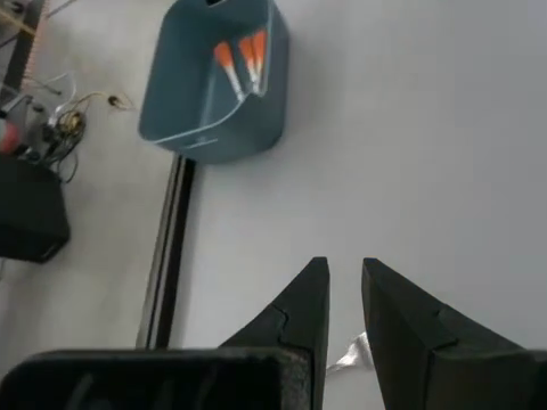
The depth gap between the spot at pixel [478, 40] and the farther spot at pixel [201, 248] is 4.1 inches.
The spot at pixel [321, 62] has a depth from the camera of 15.3 inches.
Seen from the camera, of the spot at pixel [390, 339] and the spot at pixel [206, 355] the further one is the spot at pixel [390, 339].
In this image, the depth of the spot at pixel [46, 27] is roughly 143.9 inches.
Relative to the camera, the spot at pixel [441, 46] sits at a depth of 12.3 inches.
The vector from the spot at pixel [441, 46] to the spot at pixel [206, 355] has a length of 14.0 inches.
